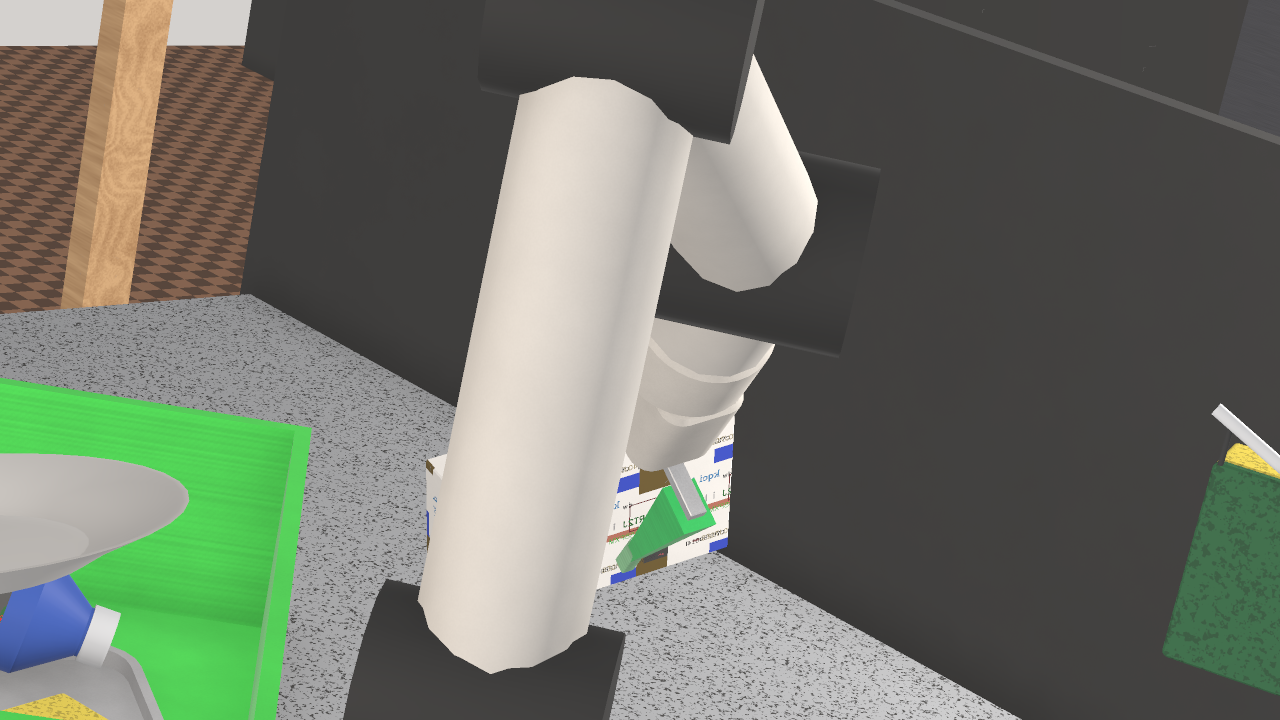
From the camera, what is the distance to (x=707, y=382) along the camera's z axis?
1.33 m

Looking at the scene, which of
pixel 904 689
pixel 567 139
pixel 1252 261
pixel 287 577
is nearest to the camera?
pixel 567 139

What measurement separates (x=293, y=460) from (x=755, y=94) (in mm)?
457

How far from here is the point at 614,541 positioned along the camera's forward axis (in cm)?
152.3

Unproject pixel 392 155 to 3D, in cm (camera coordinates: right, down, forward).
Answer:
(-17.5, -14.5, 199.7)

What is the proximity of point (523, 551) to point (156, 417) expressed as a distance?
1.669ft

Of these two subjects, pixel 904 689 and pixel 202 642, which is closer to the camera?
pixel 202 642

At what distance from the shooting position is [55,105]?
19.972ft

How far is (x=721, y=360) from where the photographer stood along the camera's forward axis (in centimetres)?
131.2

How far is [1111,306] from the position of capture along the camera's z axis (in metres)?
1.58

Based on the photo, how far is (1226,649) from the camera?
121.3 centimetres

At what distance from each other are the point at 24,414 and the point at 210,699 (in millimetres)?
187

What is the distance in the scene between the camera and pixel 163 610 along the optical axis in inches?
60.75

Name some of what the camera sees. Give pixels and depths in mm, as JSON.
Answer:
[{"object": "bottle", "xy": [53, 626], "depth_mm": 1403}]

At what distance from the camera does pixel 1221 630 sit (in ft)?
3.98

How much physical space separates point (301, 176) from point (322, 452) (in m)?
0.31

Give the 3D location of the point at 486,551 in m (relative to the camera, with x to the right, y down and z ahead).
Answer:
(-0.057, 0.071, 1.051)

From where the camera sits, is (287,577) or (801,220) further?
(287,577)
